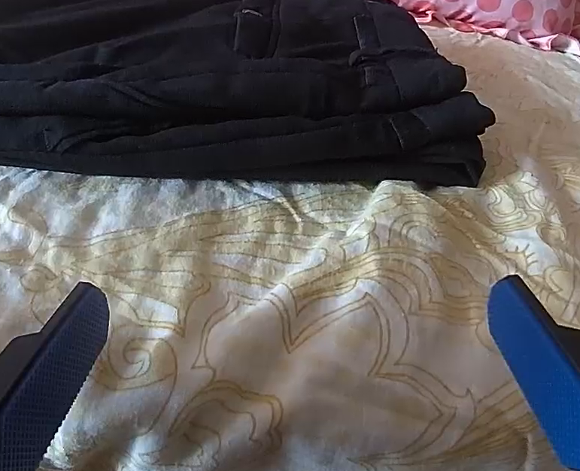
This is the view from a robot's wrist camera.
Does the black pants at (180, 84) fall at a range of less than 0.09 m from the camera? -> No.
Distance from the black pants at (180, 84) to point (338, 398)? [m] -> 0.135 m.
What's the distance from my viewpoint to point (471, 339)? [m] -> 0.141 m.
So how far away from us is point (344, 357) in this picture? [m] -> 0.128 m.
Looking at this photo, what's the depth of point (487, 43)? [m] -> 0.425 m.
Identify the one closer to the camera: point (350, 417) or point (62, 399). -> Point (62, 399).
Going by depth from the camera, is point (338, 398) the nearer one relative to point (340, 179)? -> Yes.
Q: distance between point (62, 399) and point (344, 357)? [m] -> 0.076 m.
